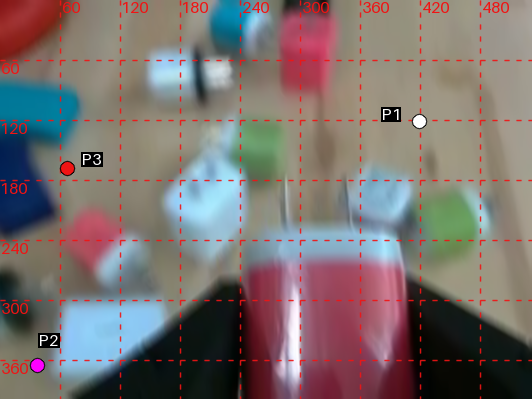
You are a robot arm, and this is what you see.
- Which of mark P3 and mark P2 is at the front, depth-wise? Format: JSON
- {"result": "mark P2"}
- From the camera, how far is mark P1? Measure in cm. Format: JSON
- {"result_cm": 34.6}
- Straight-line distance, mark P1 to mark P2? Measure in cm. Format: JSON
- {"result_cm": 26.6}
